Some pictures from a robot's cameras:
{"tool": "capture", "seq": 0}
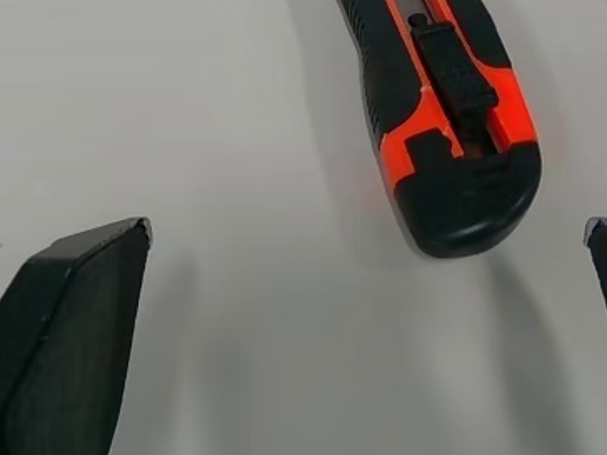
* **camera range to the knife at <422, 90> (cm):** 15.1
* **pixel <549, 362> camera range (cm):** 14.0
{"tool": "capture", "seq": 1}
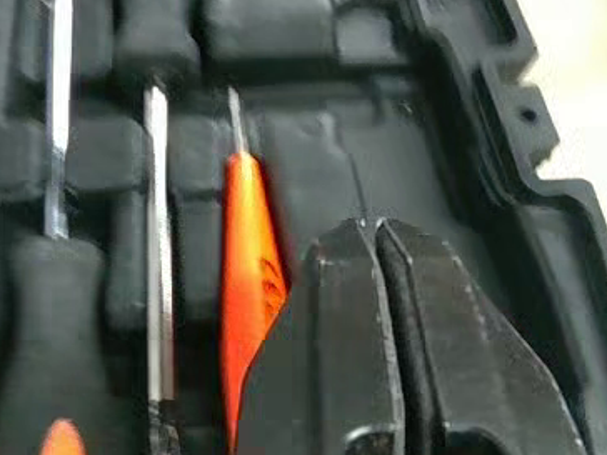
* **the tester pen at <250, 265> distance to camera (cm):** 13.7
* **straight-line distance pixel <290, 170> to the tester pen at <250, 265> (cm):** 2.6
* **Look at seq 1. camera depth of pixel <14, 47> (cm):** 16.0
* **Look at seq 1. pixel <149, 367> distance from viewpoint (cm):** 13.1
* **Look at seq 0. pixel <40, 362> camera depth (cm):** 6.6
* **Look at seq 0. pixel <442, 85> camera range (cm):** 15.1
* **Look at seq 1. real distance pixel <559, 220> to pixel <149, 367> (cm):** 9.5
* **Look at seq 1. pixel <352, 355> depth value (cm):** 6.4
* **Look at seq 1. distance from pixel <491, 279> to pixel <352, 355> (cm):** 10.2
